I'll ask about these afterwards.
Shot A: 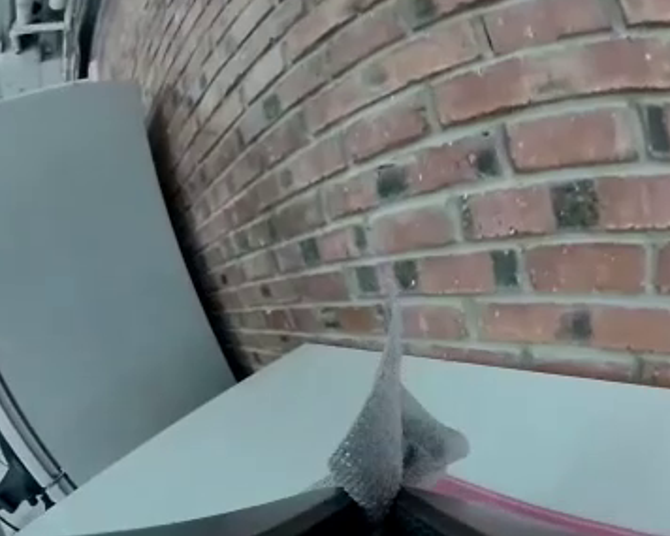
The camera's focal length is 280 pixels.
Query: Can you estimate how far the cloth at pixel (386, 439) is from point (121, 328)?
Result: Roughly 27.7 inches.
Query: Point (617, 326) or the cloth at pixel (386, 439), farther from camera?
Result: Point (617, 326).
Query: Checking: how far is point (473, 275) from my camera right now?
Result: Roughly 11.4 inches.
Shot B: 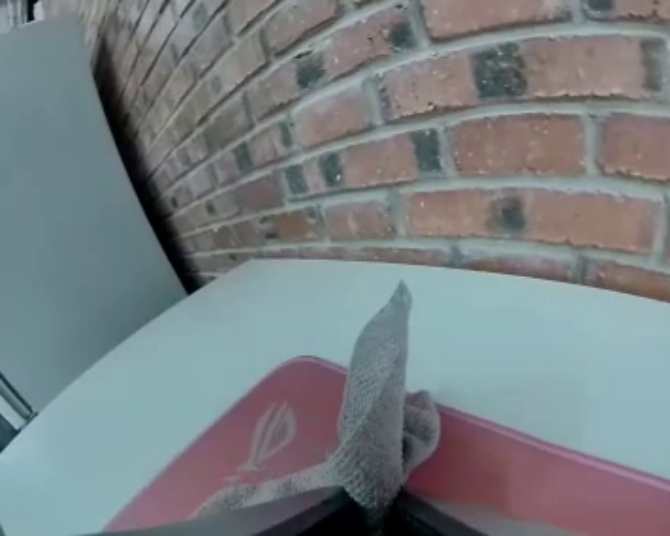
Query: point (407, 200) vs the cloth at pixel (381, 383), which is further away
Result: Point (407, 200).
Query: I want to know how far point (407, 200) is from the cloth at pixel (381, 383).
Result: Roughly 9.4 inches.
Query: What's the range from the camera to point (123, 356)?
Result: Roughly 13.7 inches.
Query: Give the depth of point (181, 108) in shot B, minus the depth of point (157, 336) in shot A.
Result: -5.1 inches.
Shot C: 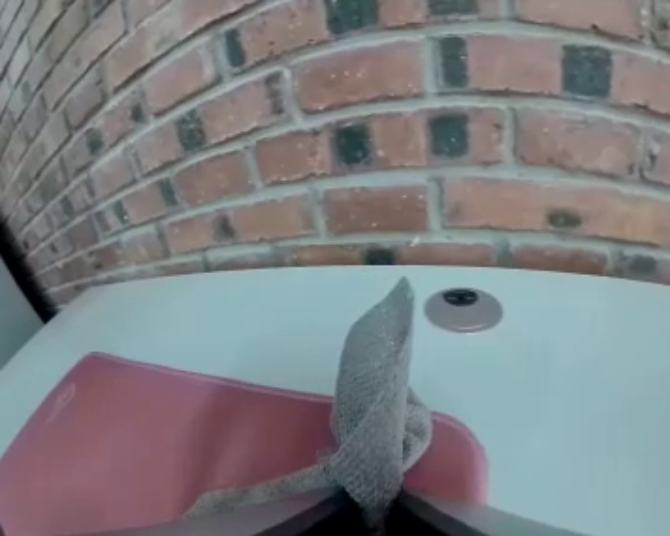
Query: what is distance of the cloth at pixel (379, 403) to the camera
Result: Roughly 3.2 inches.
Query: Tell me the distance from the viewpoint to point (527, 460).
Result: Roughly 3.4 inches.
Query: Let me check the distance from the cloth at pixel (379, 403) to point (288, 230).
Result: Roughly 10.6 inches.
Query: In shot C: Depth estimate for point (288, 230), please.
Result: Roughly 12.9 inches.
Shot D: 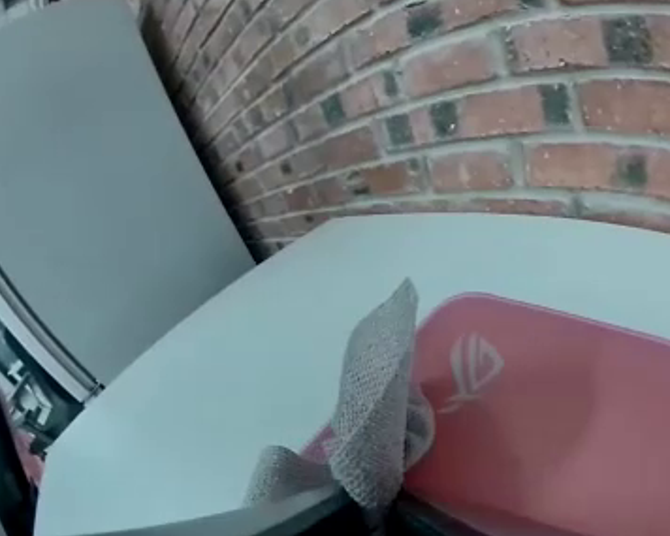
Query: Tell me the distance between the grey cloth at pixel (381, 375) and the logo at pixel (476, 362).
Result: Roughly 3.0 inches.
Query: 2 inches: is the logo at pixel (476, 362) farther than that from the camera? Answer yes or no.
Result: Yes.
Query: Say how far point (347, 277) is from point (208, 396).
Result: Roughly 6.8 inches.
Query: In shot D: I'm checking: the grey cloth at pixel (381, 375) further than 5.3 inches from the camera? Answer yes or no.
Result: No.
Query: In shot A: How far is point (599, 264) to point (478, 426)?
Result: Roughly 7.3 inches.
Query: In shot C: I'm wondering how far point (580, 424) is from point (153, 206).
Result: Roughly 19.4 inches.
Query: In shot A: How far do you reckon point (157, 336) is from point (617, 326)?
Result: Roughly 32.4 inches.
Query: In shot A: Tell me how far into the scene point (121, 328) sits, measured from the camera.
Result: Roughly 22.4 inches.
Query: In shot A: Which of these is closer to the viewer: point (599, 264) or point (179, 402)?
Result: Point (599, 264).
